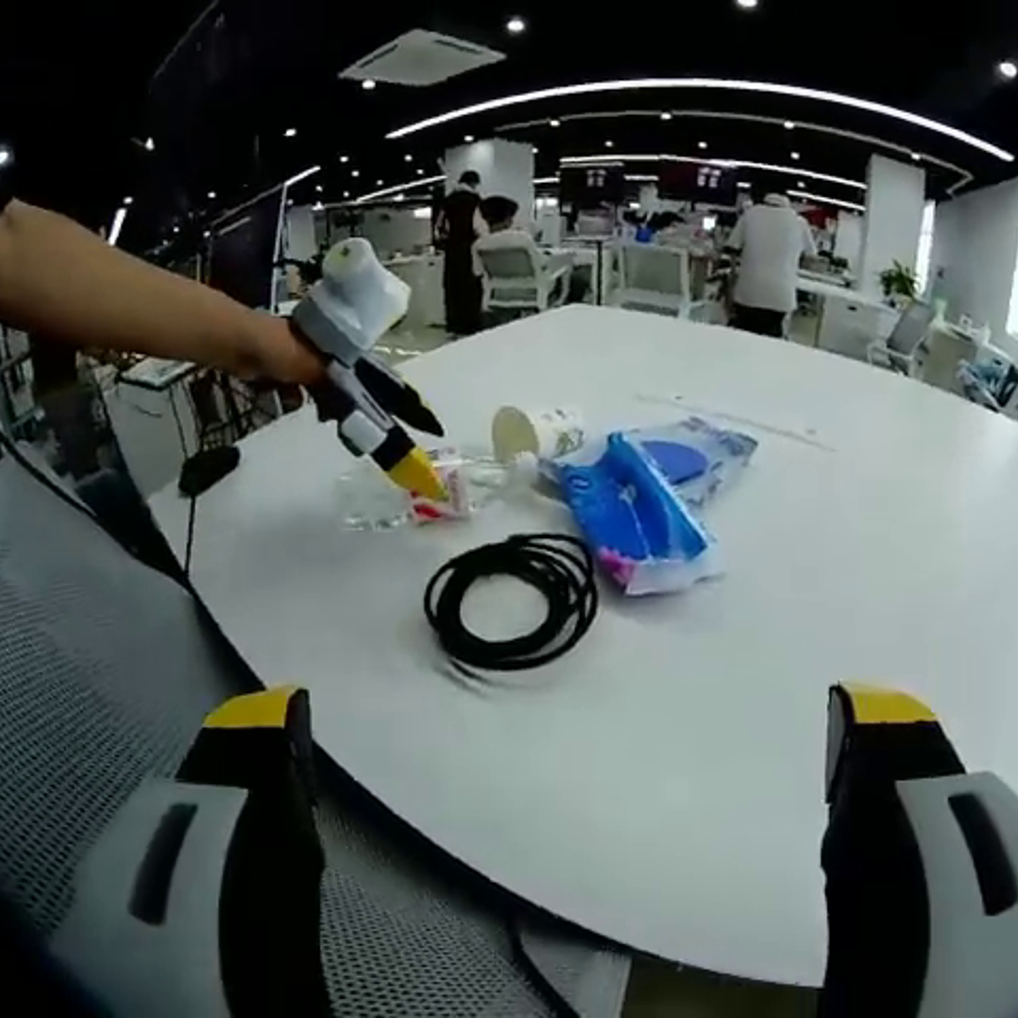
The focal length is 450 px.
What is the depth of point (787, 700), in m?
0.230
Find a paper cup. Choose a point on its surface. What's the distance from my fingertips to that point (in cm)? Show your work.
Where the fingertips would meet: at (603, 682), depth: about 12.8 cm
Paper cup: at (541, 433), depth: about 40.8 cm
Forward = object depth - fingertip depth = 40.8 - 12.8 = 28.0 cm
Right of the fingertips: about -3.4 cm
Down from the fingertips: about -11.6 cm
Distance = sqrt(forward^2 + right^2 + down^2) = sqrt(28.0^2 + (-3.4)^2 + (-11.6)^2) = 30.5 cm
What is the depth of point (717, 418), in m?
0.571
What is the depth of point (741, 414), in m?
0.585
